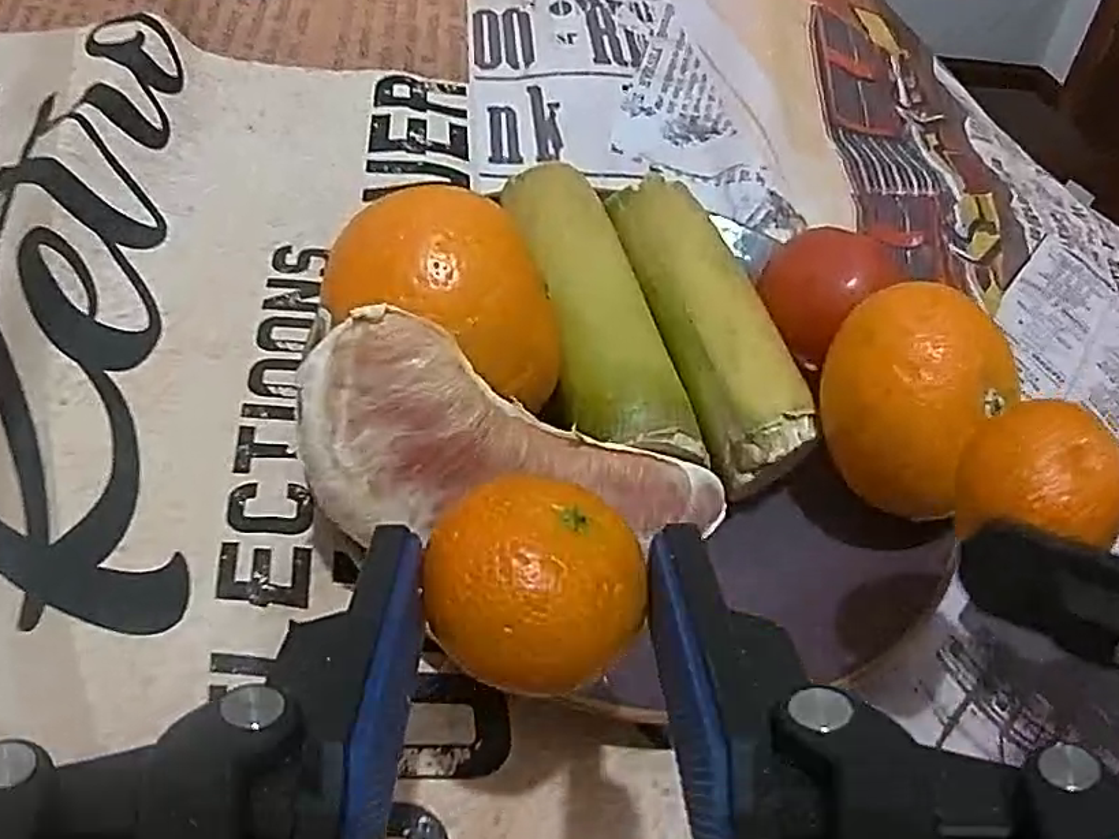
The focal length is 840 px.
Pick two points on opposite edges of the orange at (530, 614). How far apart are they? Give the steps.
Physical size ~ 3.1 cm
Opposite edges: (522, 693), (545, 478)
Size in pixels = sqrt((545 - 522)**2 + (693 - 478)**2) = 216 px
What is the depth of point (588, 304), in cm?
22.8
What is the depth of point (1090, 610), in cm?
10.8
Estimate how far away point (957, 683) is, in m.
0.198
